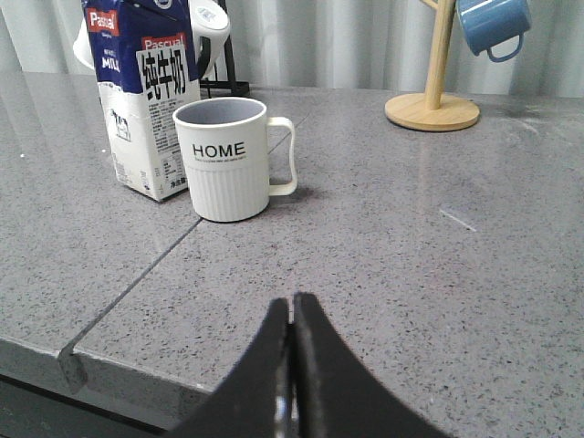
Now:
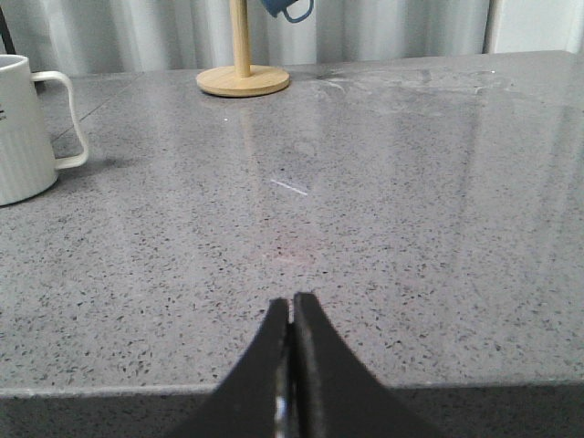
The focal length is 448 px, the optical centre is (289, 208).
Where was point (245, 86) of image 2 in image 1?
[434, 120]
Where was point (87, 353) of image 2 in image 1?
hidden
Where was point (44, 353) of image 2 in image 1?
hidden
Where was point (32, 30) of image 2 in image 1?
[247, 44]
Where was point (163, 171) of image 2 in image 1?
[354, 209]
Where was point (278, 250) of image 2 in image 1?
[462, 323]
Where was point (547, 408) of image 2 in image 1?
out of view
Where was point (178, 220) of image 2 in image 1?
[368, 267]
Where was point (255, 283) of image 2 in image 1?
[438, 354]
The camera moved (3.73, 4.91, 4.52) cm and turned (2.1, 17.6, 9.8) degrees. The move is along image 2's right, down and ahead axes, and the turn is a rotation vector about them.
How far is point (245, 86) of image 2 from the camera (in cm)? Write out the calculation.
In image 1: (434, 120)
Lens distortion: small
Corrected for the turn = (434, 120) rotated by (-2.1, -17.6, -9.8) degrees = (277, 130)
Shift in y = 130 - 86 = 44 px
Pixels from centre = 130 - 208 = -78 px
Depth = (focal length * move down - pixels from centre * move ahead) / shift = (448 * 4.91 - (-78) * 4.52) / 44 = (2199.68 - (-352.56)) / 44 = 2552.24 / 44 = 58.0 cm
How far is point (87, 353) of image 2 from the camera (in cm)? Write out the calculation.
In image 1: hidden, so can't triangulate
Depth by eye ≈ 20.7 cm
